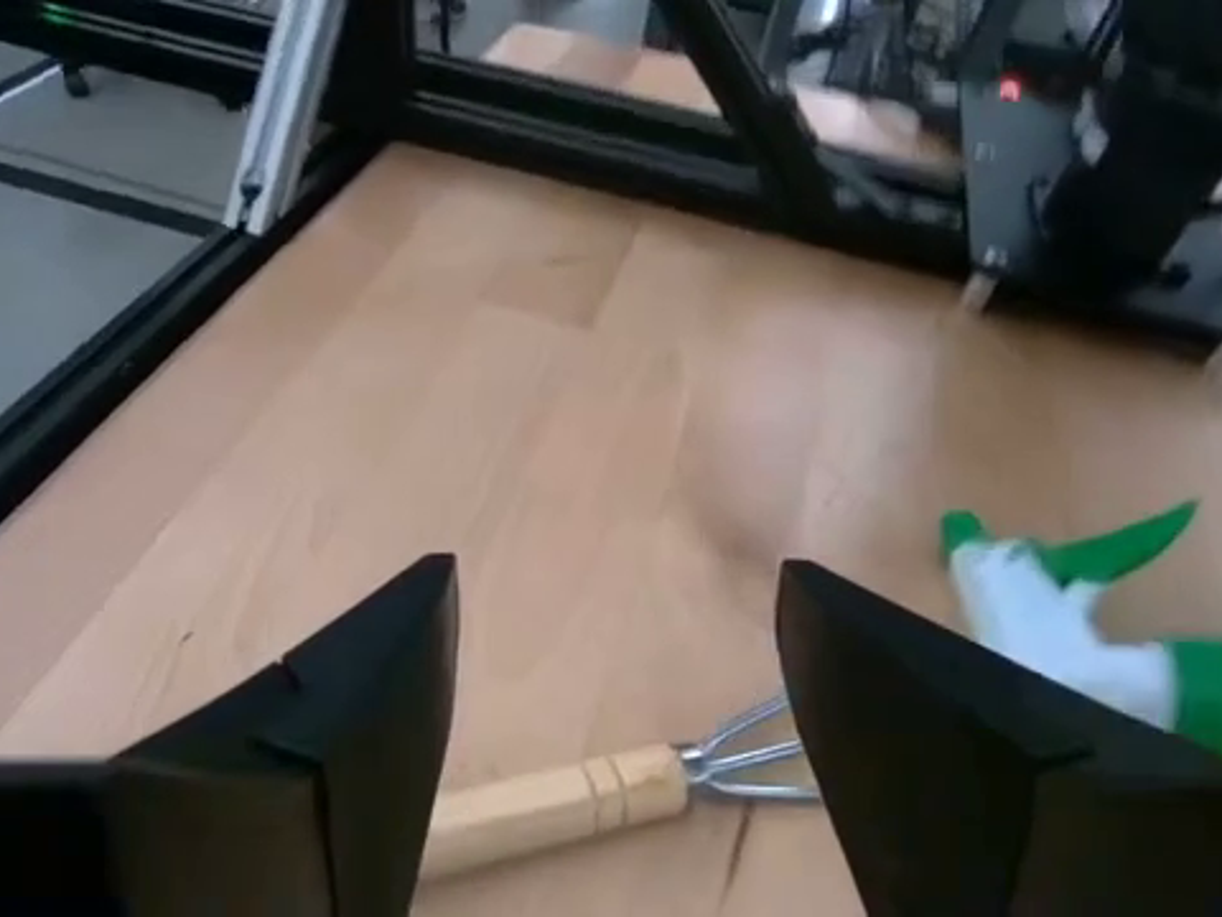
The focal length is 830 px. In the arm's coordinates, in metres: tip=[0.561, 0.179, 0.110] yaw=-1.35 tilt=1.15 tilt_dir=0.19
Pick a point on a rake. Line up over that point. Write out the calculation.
Rake: pixel (591, 790)
Where the gripper would land: (554, 891)
Error right in the image ≈ 0.007 m
Error up in the image ≈ 0.019 m
Image right, in the arm's axes = (cos(yaw), sin(yaw)) = (cos(-1.35), sin(-1.35)) = (0.219, -0.976)
Image up, in the arm's axes = (-sin(yaw), cos(yaw)) = (0.976, 0.219)
Move = error right × image right + error up × image up = 0.007 × (0.219, -0.976) + 0.019 × (0.976, 0.219) = (0.020, -0.003) m
New position = tip + move = (0.561, 0.179) + (0.020, -0.003) = (0.581, 0.176) m
Distance to move = √(0.020² + (-0.003)²) = 0.02022 m
Lined up to begin with (within 0.02 m)? 0.02022 ≥ 0.02, so no
